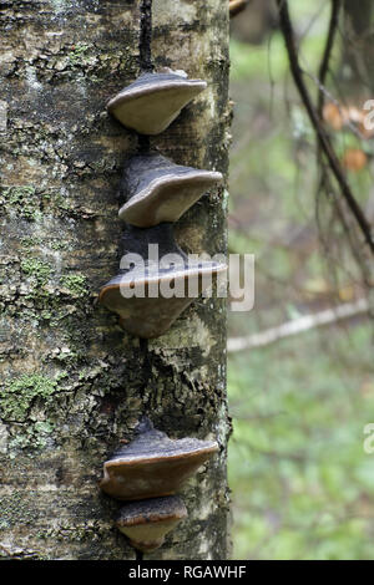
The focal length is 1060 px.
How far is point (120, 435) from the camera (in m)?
1.245
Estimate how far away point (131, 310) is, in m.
1.216
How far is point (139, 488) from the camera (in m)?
1.217
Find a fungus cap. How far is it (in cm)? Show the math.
Pixel: (157, 294)
Edges: (110, 310), (226, 268)
Apparent span = √((226 − 110)² + (310 − 268)²) = 123 px
Actual span ≈ 14.0 cm
Depth = focal length × actual span / apparent span = 1060 × 14.0 / 123 = 120.7 cm
